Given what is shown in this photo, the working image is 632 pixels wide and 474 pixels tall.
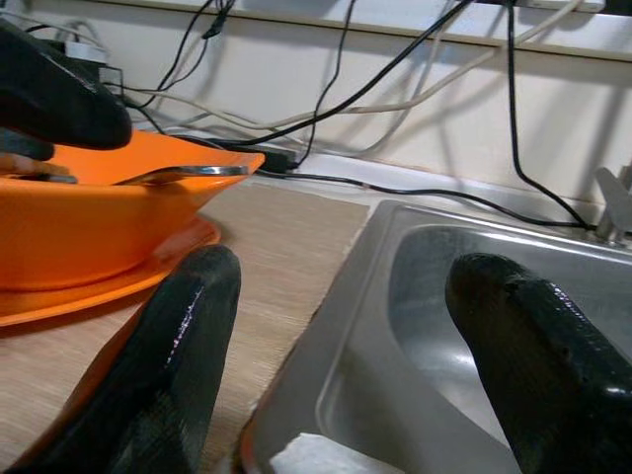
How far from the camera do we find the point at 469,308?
9.3 cm

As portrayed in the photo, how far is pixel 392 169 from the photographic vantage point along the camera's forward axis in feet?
1.811

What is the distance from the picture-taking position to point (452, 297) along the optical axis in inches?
4.00

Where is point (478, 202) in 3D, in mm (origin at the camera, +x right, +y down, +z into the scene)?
(214, -40, 525)

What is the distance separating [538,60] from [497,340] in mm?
506

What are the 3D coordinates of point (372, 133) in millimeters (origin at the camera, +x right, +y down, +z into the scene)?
(78, -137, 550)

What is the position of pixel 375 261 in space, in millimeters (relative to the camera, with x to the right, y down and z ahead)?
(43, 20, 288)

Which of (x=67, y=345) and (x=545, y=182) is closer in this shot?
(x=67, y=345)

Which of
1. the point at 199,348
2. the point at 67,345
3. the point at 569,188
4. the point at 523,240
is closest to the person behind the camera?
the point at 199,348

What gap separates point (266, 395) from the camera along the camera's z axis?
0.139 metres

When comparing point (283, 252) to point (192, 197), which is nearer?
point (192, 197)

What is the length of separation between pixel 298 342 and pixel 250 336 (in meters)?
0.021

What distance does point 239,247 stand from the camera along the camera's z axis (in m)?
0.273

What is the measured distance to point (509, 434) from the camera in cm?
7.8

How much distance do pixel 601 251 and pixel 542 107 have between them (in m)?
0.185

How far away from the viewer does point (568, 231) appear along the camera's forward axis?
0.490 m

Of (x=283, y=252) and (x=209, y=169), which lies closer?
(x=209, y=169)

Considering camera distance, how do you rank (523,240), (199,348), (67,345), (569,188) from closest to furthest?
(199,348) < (67,345) < (523,240) < (569,188)

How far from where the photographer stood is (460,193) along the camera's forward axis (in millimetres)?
526

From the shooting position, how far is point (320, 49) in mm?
531

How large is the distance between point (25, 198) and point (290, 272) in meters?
0.155

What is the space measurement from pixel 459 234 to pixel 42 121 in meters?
0.403

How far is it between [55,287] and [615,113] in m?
0.578
